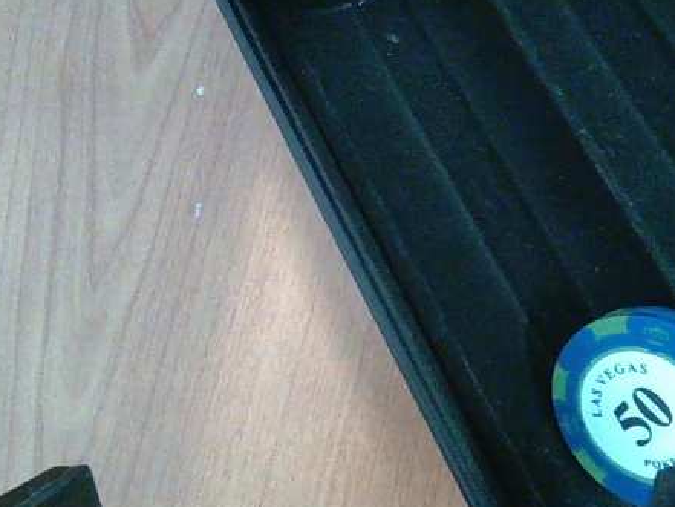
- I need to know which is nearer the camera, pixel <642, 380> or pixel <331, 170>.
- Pixel <642, 380>.
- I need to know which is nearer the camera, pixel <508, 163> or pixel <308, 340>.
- Pixel <508, 163>.
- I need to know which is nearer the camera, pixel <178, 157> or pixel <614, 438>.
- Pixel <614, 438>.
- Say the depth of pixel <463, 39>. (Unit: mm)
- Approximately 146mm.
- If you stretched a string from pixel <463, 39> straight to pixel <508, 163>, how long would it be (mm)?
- Approximately 33mm.
